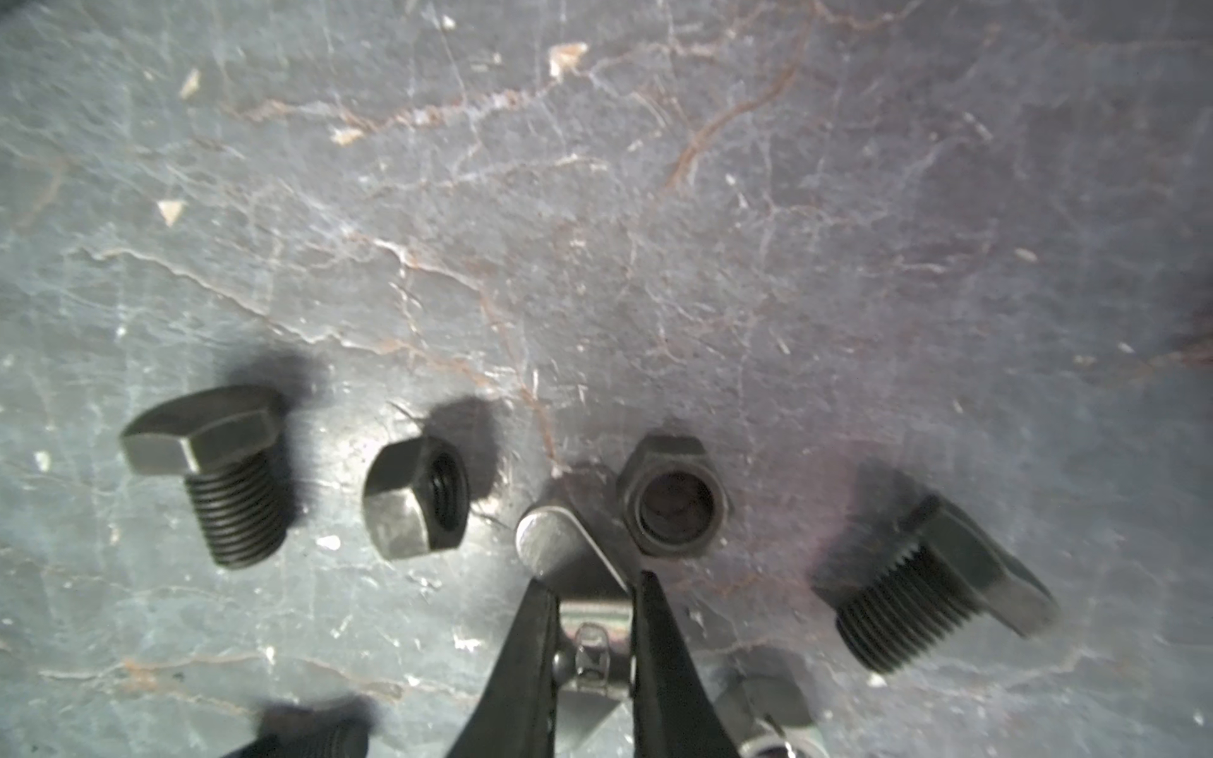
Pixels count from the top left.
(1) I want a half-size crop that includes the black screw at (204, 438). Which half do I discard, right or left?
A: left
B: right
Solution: B: right
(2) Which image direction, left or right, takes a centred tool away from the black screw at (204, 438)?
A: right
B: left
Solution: A: right
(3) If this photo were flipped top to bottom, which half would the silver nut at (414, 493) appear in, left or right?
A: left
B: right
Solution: A: left
